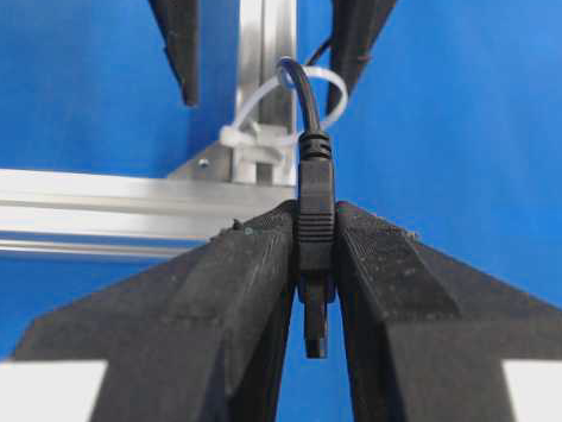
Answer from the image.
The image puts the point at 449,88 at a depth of 0.427m.
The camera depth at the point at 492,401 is 0.064m.
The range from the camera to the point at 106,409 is 0.065m.
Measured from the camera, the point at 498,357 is 0.069m away.
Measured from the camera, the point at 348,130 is 0.402m away.
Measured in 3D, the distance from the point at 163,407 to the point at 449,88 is 0.387m.
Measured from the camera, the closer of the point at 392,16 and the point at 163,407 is the point at 163,407.
